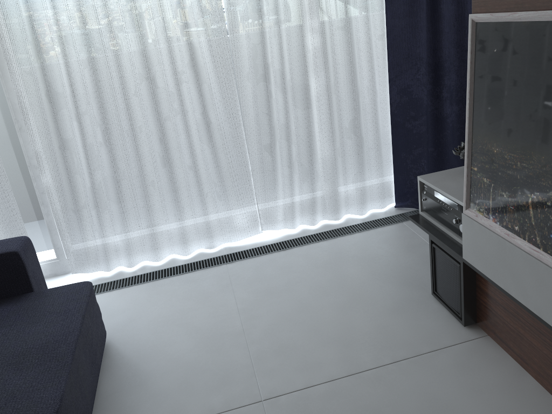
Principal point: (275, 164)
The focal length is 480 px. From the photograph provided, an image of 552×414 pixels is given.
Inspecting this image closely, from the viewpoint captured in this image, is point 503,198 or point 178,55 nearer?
point 503,198

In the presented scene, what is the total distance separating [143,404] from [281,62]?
1777mm

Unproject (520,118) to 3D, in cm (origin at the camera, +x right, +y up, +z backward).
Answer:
(72, 13, -140)

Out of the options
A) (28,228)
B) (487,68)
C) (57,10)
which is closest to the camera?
(487,68)

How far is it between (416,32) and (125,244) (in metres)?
2.07

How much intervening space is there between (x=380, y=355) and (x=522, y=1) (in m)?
1.32

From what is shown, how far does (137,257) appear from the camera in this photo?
278 cm

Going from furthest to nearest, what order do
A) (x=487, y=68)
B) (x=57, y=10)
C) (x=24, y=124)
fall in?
(x=24, y=124)
(x=57, y=10)
(x=487, y=68)

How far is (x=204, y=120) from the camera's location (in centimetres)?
262

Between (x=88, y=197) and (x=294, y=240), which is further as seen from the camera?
(x=294, y=240)

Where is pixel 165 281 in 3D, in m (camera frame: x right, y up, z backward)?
(-0.60, -0.63, -2.59)

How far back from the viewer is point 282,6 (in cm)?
261

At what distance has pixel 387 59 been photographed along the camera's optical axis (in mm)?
2781

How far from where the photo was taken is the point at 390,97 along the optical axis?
9.35ft

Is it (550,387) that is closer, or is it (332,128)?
(550,387)

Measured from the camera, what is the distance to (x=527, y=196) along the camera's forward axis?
142 centimetres

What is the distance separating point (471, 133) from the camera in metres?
1.65

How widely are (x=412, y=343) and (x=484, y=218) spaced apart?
0.59 metres

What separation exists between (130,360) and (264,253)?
37.8 inches

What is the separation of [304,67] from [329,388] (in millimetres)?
1650

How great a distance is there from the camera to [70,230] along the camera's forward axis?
8.72 feet

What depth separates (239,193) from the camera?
282 cm

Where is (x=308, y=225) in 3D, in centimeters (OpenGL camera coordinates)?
(20, -38, -297)
